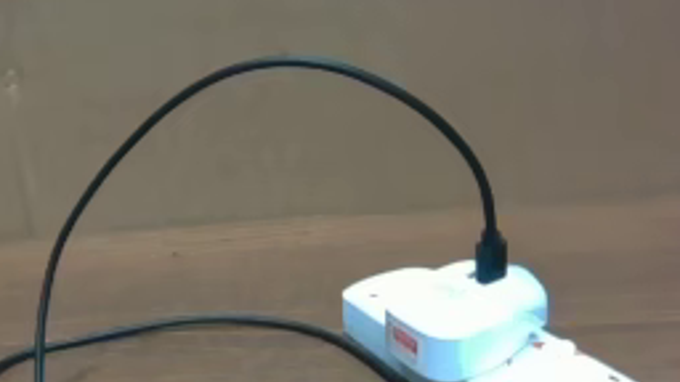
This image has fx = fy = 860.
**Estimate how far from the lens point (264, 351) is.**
0.469 metres

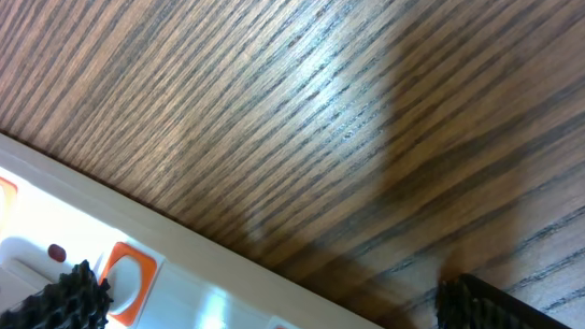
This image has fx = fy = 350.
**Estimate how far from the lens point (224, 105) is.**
0.103 metres

